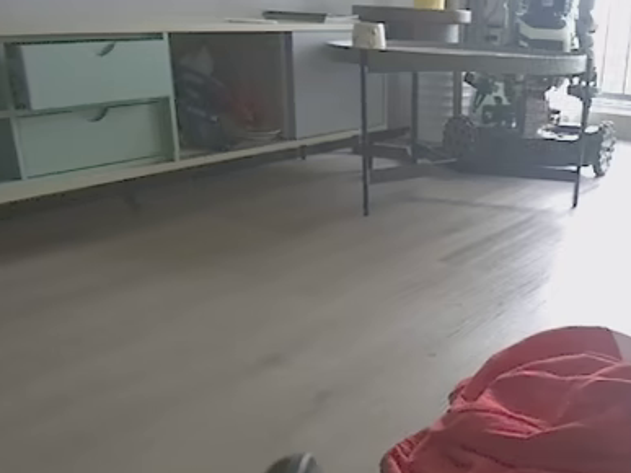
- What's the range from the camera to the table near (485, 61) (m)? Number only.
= 2.36
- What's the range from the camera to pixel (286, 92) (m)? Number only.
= 2.54
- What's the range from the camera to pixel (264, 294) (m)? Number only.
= 1.77
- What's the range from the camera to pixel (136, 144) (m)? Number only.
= 2.18
